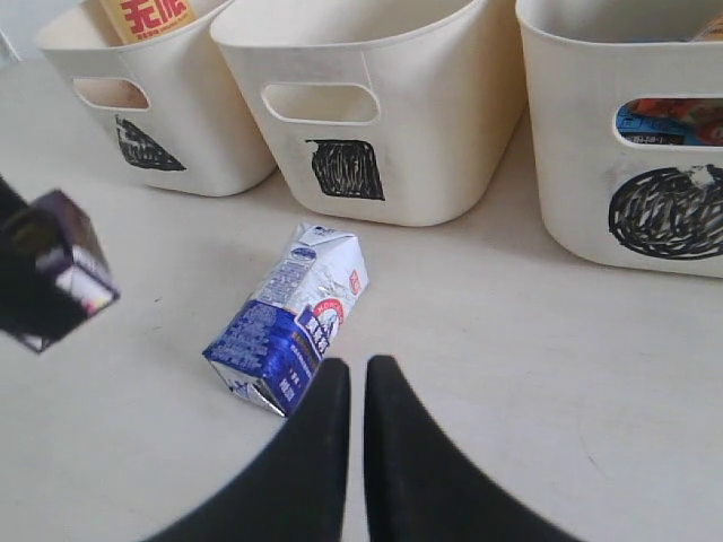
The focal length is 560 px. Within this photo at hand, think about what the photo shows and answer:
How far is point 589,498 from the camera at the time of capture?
239 millimetres

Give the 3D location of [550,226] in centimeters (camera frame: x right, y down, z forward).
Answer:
(11.5, -1.3, 33.7)

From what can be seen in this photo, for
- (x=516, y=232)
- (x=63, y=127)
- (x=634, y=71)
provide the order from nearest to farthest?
(x=634, y=71) → (x=516, y=232) → (x=63, y=127)

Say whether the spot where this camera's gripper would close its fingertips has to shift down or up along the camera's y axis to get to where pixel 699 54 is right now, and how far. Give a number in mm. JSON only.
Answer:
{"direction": "up", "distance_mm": 105}

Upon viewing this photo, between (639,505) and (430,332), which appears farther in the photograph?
(430,332)

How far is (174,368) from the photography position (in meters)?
0.351

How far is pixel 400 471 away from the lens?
7.5cm

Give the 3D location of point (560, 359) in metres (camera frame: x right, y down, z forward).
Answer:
(0.104, 0.058, 0.290)

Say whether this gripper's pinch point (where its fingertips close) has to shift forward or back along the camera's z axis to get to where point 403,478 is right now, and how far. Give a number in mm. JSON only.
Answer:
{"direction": "back", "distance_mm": 47}

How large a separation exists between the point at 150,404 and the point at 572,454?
235 millimetres

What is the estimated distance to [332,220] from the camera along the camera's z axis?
0.418 m

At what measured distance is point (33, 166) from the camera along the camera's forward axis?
62.4cm

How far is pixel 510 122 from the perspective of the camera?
40.8cm

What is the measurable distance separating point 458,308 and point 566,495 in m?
0.117

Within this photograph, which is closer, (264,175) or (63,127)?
(264,175)

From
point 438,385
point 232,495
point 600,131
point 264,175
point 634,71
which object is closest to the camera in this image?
point 232,495

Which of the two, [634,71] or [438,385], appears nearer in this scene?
[634,71]

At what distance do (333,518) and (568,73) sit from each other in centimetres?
23.3

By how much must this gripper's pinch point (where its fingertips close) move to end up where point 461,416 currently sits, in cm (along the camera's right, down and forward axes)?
(5.1, 5.3, 16.0)

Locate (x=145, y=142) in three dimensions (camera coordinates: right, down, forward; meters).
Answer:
(-0.175, -0.085, 0.457)

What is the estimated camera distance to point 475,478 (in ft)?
0.243

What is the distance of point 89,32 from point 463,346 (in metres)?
0.423

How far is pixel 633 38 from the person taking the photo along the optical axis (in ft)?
1.408

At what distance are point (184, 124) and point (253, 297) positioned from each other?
17.9 centimetres

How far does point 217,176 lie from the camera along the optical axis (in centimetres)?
45.9

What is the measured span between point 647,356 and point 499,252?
107 mm

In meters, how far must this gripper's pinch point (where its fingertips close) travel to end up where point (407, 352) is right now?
0.200
